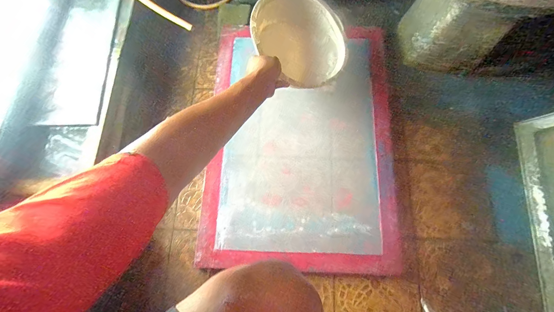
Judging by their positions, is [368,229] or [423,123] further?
[423,123]

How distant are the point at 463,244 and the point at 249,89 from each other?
2.075 feet

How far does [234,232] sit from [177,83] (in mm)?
486

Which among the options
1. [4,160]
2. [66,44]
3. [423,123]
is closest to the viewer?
[4,160]

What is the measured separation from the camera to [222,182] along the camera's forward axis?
650mm

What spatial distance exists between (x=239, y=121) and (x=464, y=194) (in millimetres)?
616

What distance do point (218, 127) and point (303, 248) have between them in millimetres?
372

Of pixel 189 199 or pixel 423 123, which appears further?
pixel 423 123

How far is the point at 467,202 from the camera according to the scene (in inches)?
26.19

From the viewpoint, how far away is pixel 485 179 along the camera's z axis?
67.2 centimetres

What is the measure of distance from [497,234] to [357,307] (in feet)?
1.267

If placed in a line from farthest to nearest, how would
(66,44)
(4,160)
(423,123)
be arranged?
(423,123) > (66,44) > (4,160)

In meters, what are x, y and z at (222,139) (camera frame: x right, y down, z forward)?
(-0.084, -0.025, 0.397)

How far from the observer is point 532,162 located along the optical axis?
65.7 centimetres

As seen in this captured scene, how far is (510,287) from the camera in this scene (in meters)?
0.597

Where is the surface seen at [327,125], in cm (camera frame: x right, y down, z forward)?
(14.0, -8.4, 71.9)

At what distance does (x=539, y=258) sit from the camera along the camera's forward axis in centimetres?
60.9

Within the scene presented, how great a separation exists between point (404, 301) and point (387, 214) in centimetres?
19.3

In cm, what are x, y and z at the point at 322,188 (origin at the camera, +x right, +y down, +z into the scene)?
(11.5, 8.2, 66.2)

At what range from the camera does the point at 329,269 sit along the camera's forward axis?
23.70 inches

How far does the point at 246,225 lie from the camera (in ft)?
2.065

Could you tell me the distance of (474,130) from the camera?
0.723 meters
